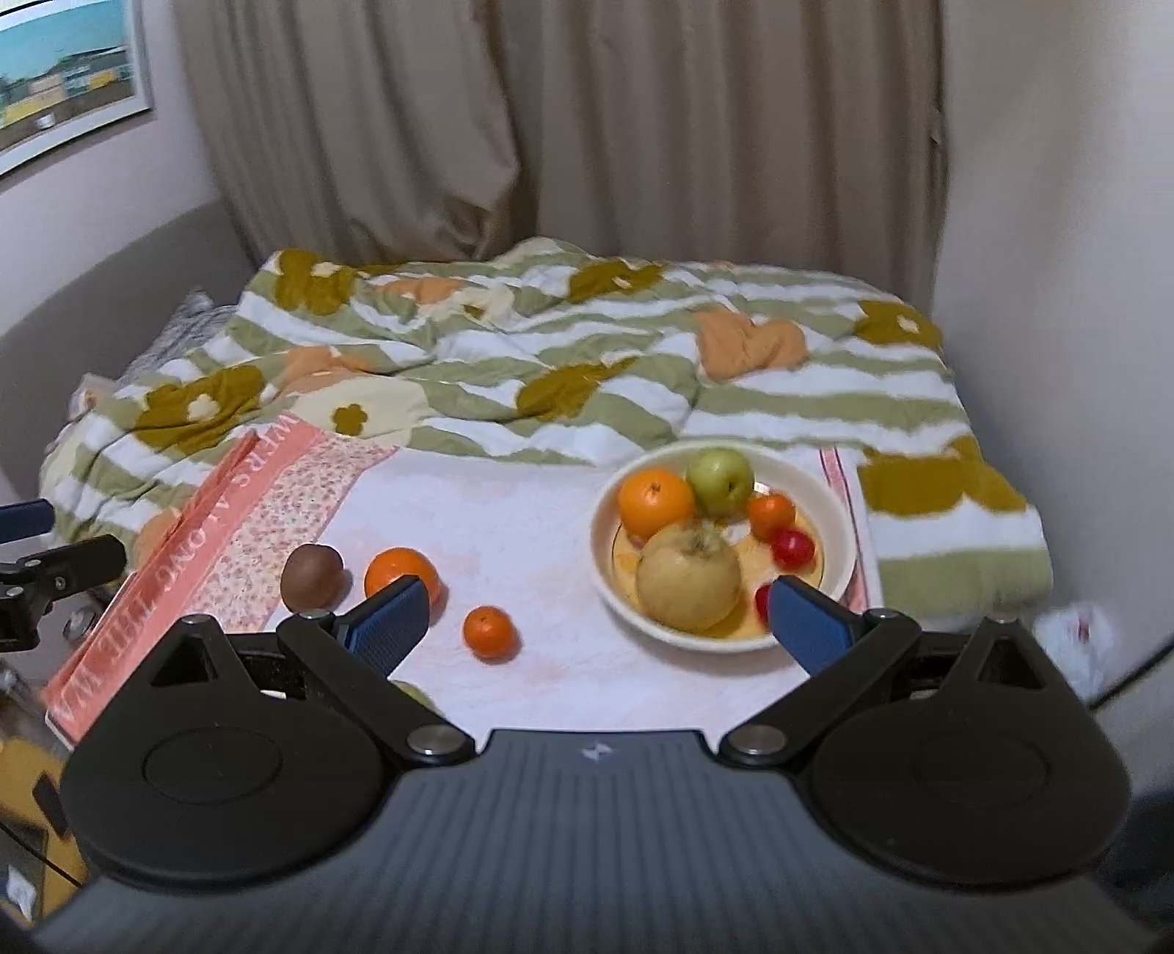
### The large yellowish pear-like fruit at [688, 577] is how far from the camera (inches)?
Close to 12.9 in.

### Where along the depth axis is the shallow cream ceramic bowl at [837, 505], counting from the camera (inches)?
The camera is 15.5 in from the shallow cream ceramic bowl at [837, 505].

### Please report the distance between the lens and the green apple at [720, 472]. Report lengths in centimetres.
I'd say 41.2 cm.

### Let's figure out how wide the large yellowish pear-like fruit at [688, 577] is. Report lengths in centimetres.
Somewhere near 6.9 cm.

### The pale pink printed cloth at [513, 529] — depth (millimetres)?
453 mm, roughly.

